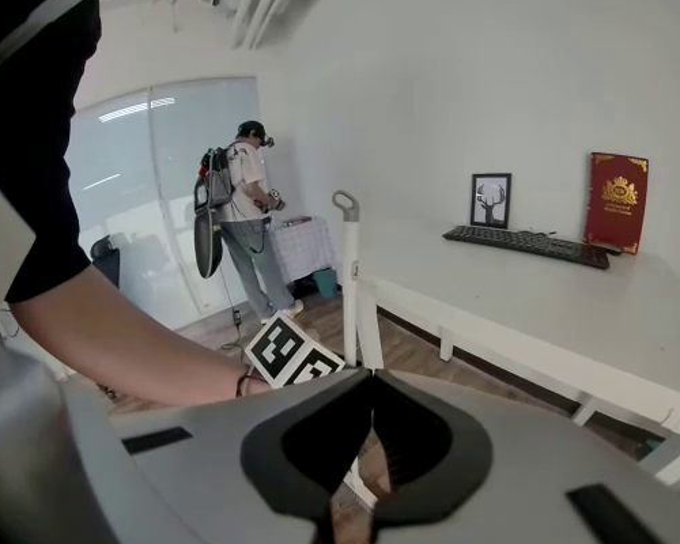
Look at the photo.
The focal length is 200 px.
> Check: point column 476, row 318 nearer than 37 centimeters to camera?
yep
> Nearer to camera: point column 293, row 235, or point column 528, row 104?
point column 528, row 104
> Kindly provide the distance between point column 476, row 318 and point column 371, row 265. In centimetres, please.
approximately 27.7 centimeters
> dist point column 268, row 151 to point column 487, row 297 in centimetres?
approximately 241.6 centimeters
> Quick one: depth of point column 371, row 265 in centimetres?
approximately 47.2 centimeters
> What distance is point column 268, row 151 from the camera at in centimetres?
approximately 201.8 centimeters
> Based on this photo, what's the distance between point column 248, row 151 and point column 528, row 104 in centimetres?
approximately 143.0 centimeters
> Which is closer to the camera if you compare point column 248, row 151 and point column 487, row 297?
point column 487, row 297
